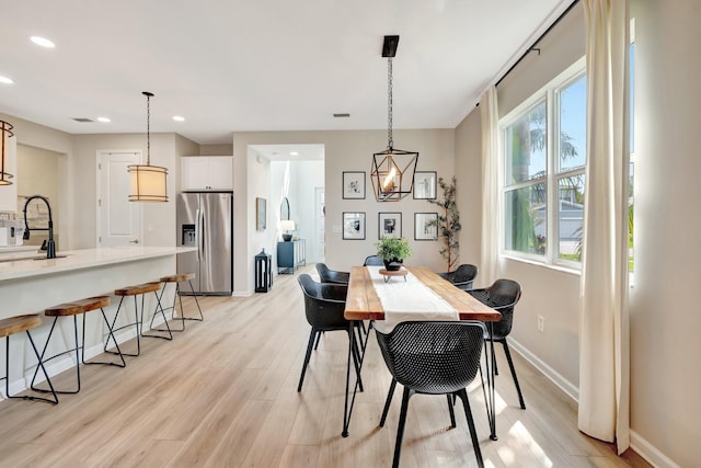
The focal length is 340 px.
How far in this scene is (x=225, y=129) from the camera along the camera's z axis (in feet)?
18.2

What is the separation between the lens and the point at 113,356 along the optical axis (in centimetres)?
316

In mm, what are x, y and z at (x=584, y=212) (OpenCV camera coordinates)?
(1423, -133, 2039)

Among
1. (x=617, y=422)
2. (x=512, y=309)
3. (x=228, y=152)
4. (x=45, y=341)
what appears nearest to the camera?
(x=617, y=422)

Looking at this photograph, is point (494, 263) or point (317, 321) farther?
point (494, 263)

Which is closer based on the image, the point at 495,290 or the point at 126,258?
the point at 495,290

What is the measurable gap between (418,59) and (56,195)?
21.8ft

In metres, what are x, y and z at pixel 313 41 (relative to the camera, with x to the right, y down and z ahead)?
(-0.31, -1.64, 2.84)

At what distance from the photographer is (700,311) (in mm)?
1439

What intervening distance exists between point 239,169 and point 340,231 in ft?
6.54

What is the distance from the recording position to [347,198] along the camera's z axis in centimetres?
549

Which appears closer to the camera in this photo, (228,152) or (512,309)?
(512,309)

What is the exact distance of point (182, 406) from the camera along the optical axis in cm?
229

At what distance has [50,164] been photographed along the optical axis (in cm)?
618

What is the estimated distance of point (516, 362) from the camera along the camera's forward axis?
306 centimetres

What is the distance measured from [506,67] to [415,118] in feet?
5.70

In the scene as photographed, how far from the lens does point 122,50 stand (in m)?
2.98

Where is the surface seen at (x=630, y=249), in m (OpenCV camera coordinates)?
(1.69, 0.09, 2.03)

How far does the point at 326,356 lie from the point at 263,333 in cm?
99

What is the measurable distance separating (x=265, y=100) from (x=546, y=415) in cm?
419

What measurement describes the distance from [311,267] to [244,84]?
249 inches

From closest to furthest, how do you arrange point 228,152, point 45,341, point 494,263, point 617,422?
1. point 617,422
2. point 45,341
3. point 494,263
4. point 228,152

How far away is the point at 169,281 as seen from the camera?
384 cm
